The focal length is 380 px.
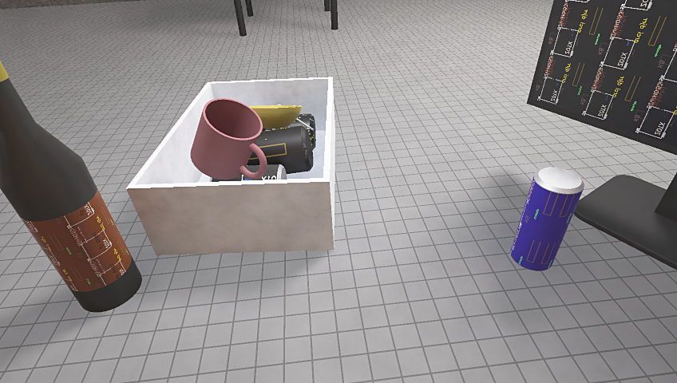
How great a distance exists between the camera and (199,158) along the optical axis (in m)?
0.540

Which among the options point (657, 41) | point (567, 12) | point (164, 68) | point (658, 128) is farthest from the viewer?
point (164, 68)

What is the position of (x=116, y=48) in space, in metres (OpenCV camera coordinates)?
(-0.871, -0.561, 1.500)

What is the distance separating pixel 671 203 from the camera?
0.553m

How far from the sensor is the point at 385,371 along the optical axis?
40.4 centimetres

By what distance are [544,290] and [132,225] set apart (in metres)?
0.609

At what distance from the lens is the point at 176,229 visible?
0.530 metres

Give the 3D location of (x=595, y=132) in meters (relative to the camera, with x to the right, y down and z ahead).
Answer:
(0.540, -0.125, 0.803)

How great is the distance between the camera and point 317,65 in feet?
4.046

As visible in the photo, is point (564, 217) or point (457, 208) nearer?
point (564, 217)

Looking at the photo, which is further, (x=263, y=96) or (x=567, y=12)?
(x=263, y=96)

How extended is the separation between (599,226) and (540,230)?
0.547 feet

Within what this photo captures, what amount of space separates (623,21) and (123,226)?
2.587ft

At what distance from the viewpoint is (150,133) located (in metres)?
0.882

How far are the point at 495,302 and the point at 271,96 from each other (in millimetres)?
580

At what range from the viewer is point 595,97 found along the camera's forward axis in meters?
0.576

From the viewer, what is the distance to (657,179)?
66.0cm
